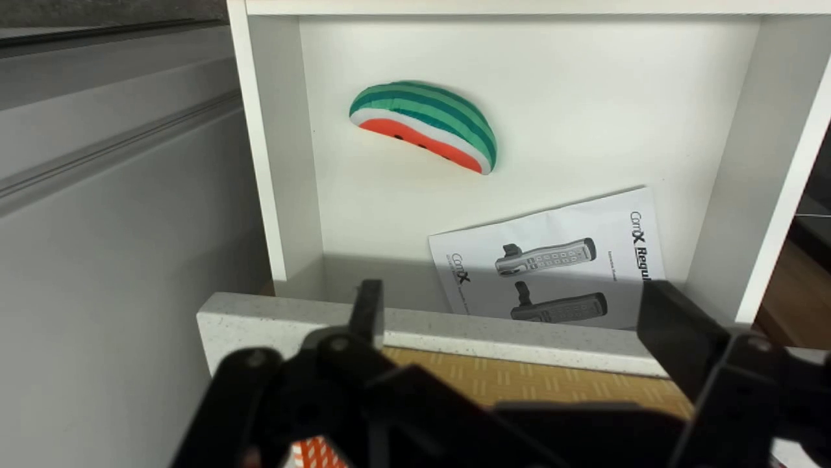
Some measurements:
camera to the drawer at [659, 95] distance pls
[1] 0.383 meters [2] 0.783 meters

1

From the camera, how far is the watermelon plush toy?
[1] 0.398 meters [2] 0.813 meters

1

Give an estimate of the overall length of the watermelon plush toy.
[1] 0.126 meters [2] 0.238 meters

1

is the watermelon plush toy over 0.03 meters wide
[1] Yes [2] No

1

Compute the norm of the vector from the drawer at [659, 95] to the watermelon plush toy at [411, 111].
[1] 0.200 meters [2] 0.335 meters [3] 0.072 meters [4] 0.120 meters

1

